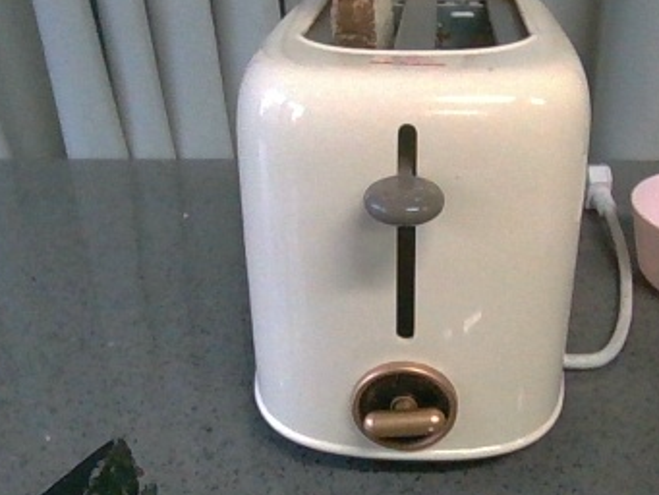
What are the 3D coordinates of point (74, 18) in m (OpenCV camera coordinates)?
(-0.191, -0.171, 0.599)

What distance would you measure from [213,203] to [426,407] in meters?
0.322

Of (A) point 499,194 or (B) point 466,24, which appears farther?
(B) point 466,24

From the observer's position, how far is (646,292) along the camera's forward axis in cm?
42.8

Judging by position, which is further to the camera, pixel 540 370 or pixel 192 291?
pixel 192 291

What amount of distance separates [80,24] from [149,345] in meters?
0.311

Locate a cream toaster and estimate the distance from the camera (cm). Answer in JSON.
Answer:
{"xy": [414, 225], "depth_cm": 23.1}

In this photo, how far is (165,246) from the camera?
50.6cm

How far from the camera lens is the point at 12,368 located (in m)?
0.389

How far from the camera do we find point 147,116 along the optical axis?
25.04 inches

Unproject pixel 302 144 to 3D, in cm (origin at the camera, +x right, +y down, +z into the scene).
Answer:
(-0.8, -3.3, 25.4)

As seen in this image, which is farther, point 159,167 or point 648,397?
point 159,167

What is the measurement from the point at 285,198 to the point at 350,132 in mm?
33

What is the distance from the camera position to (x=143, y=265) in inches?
18.96

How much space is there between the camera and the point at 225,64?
0.617 meters

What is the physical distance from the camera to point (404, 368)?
27.4cm

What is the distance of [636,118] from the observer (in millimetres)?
612

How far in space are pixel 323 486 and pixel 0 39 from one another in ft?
1.612
